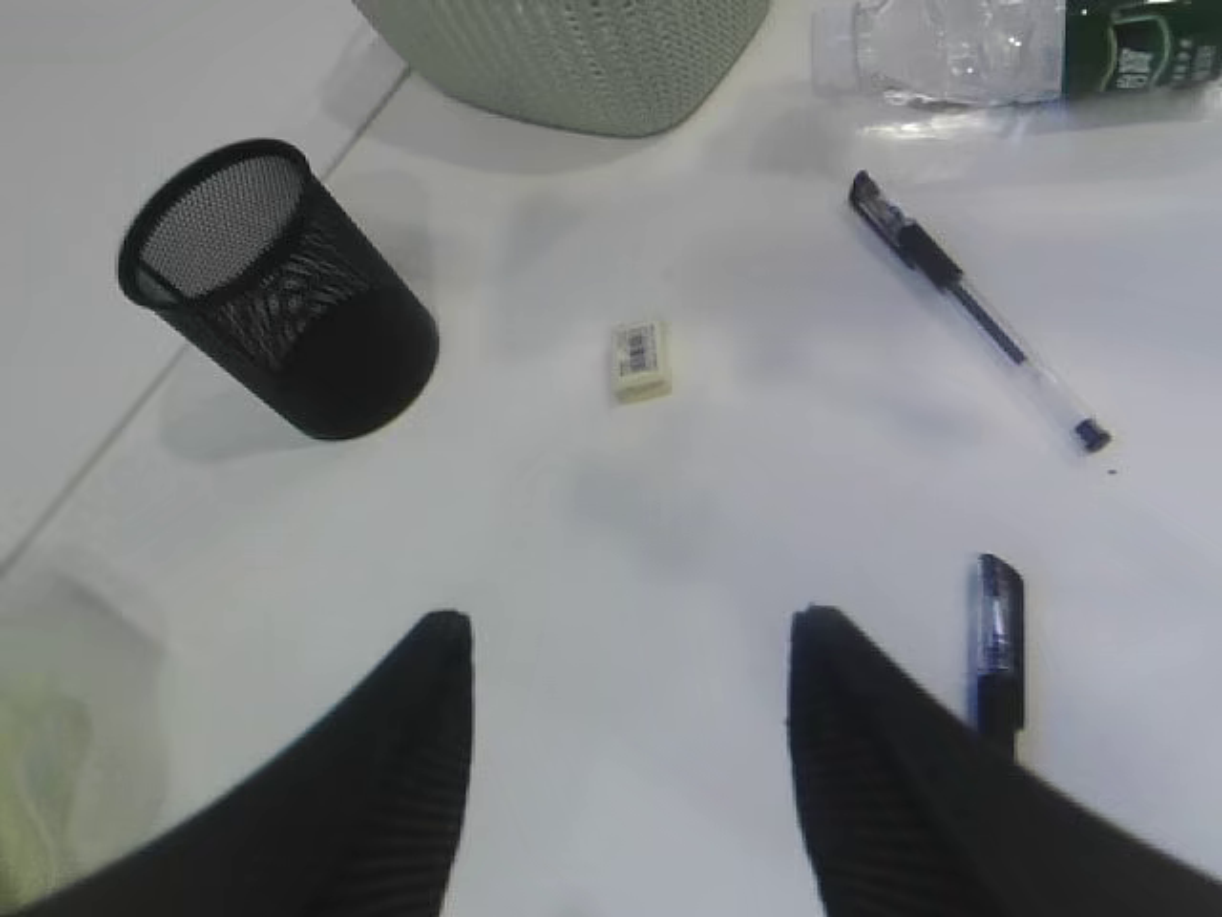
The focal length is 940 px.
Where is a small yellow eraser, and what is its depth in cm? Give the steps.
Location: (642, 344)
Endpoints: (642, 323), (642, 400)
Span in pixels = 400 - 323 = 77 px
Real span ≈ 3.2 cm
Depth = focal length × real span / span in pixels = 940 × 3.2 / 77 = 39.1 cm
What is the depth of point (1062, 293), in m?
0.339
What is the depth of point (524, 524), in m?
0.363
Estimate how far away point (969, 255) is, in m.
0.360
